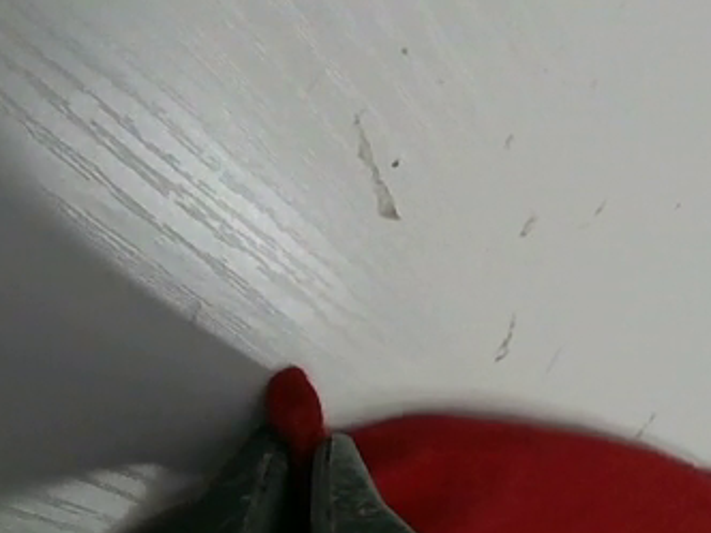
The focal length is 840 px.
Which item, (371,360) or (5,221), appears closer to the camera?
(5,221)

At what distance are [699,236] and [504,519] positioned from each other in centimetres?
8.3

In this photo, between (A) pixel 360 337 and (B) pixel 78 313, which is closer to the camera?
(B) pixel 78 313

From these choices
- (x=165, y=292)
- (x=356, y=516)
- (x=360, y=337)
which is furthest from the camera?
(x=360, y=337)

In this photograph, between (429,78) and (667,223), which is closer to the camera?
(429,78)

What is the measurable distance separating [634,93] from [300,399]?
88mm

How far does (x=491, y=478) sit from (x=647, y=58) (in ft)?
0.307

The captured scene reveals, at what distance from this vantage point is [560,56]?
0.151 metres

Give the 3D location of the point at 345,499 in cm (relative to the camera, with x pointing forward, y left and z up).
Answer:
(10.3, 0.1, -2.9)

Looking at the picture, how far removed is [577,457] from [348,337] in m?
0.090

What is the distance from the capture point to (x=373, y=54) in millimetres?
128

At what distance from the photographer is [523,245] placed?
167mm

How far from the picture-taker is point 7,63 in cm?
9.9

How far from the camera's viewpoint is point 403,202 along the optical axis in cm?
14.4

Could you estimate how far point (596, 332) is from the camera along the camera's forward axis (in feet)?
0.639

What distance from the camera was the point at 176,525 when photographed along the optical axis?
9.5 centimetres

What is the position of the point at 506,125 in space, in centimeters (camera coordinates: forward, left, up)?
(15.0, -2.6, 2.4)

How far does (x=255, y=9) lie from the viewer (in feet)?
0.375

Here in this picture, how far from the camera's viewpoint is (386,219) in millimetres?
143

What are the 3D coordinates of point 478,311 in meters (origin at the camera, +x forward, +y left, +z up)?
(0.167, -0.024, -0.009)

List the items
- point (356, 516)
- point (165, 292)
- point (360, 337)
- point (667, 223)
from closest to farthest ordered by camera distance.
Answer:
point (356, 516) < point (165, 292) < point (360, 337) < point (667, 223)

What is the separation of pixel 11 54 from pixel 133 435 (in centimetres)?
6.1

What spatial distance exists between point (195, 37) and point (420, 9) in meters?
0.037
